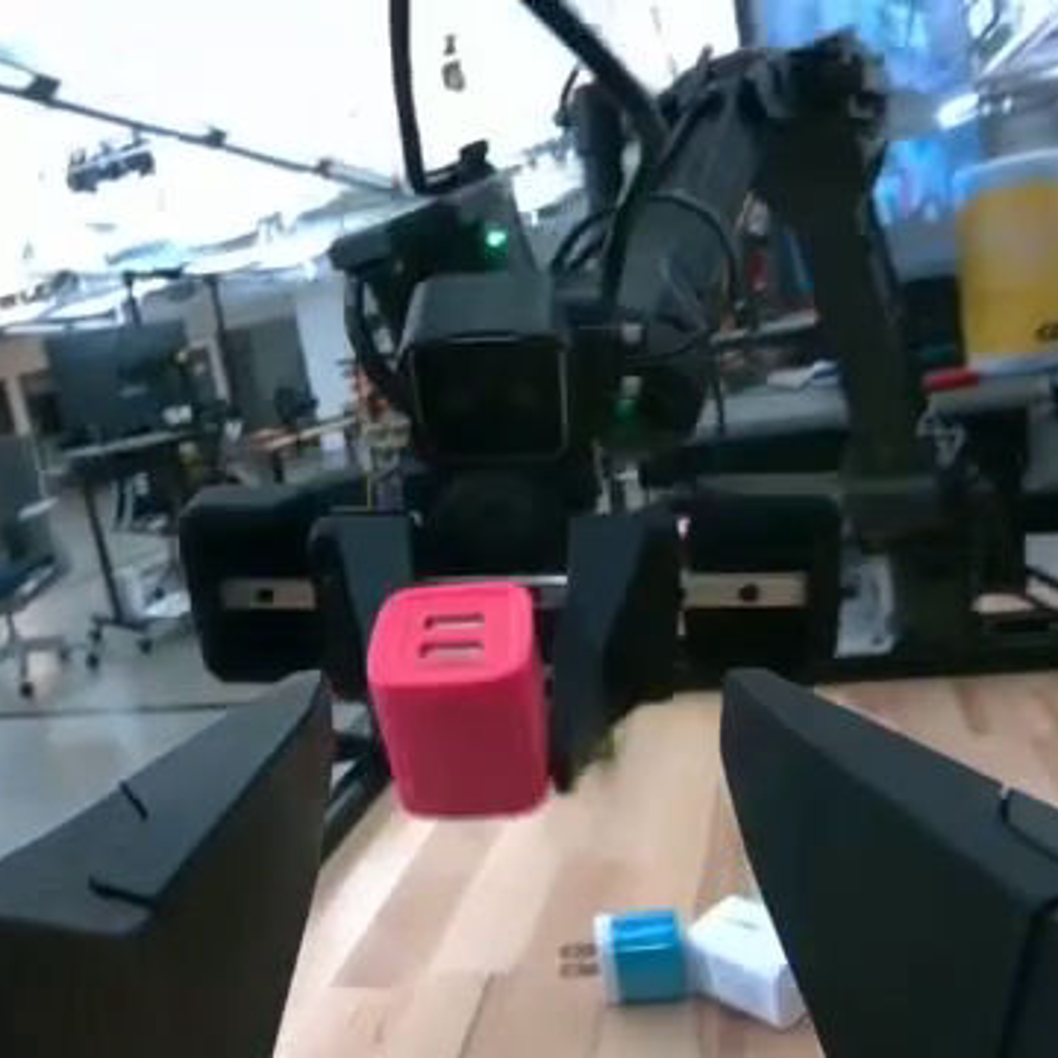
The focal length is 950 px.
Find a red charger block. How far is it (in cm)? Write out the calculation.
Position in the image: (454, 662)
Endpoints: (450, 584), (464, 816)
Size in the image = sqrt((464 - 450)^2 + (816 - 584)^2) = 232 px
Actual size ≈ 4.6 cm
Distance = focal length * actual size / size in the image = 950 * 4.6 / 232 = 18.8 cm
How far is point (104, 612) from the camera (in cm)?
450.1
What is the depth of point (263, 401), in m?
4.78
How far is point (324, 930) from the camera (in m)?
0.49
